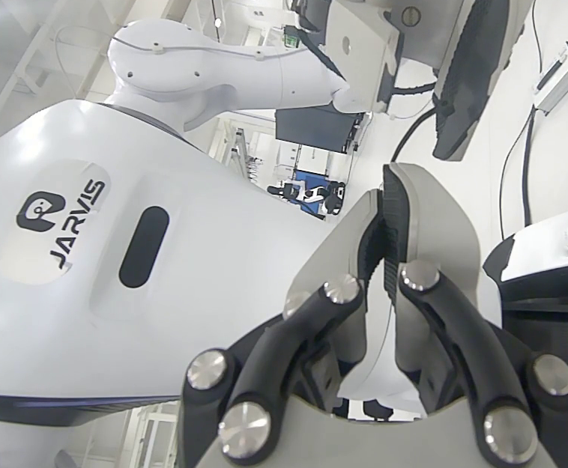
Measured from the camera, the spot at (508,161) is 1412 mm away.
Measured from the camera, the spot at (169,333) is 344 mm away.
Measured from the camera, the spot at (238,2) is 5987 mm away.
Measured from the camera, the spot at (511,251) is 858 mm away.
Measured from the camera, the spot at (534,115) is 1256 mm away.
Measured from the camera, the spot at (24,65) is 3998 mm away.
